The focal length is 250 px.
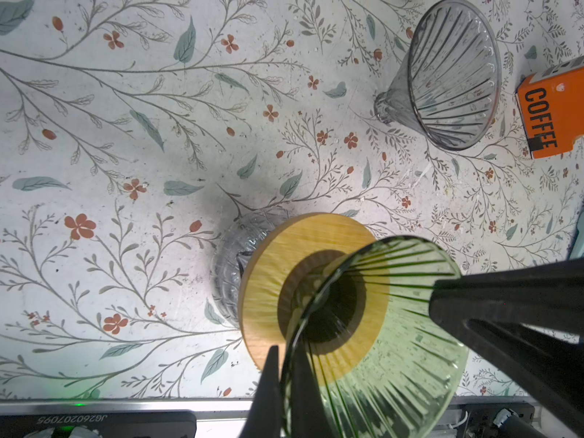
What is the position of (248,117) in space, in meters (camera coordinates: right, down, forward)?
(-0.040, -0.087, 0.225)

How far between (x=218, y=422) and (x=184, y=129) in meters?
0.262

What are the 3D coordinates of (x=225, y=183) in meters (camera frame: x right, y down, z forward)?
(-0.061, -0.030, 0.222)

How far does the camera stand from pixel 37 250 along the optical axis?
174 millimetres

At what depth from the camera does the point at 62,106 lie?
0.172 meters

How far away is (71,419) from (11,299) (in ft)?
0.329

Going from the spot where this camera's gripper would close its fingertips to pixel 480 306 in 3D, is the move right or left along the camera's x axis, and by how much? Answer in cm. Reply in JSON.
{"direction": "right", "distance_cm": 8.2}

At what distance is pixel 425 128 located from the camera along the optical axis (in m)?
0.198

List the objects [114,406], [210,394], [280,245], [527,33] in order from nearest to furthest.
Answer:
[280,245] < [114,406] < [210,394] < [527,33]

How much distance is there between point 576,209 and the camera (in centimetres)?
47.4

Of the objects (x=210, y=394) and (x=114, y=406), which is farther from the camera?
(x=210, y=394)

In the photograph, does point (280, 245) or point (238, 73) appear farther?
point (238, 73)

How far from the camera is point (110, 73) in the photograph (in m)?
0.182

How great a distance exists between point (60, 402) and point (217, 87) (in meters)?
0.270

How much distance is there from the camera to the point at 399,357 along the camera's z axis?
0.461 feet

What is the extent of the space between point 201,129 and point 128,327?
168 millimetres

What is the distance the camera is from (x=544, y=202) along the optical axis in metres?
0.430

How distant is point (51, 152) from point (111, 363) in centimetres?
16.1

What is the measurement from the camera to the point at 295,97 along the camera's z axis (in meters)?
0.241

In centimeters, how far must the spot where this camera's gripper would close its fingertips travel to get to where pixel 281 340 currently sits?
4.1

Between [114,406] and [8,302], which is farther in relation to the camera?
[114,406]

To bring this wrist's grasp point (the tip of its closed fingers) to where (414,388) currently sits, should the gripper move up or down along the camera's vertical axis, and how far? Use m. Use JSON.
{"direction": "down", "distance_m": 0.033}

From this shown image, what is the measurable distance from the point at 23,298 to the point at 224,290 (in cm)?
14.4

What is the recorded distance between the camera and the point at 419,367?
0.134m

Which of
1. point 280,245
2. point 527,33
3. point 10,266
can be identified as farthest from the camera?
point 527,33

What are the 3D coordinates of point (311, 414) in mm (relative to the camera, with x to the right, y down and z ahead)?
(5, 47, 63)

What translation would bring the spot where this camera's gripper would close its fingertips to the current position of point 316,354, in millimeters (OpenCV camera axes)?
(18, 23, 50)
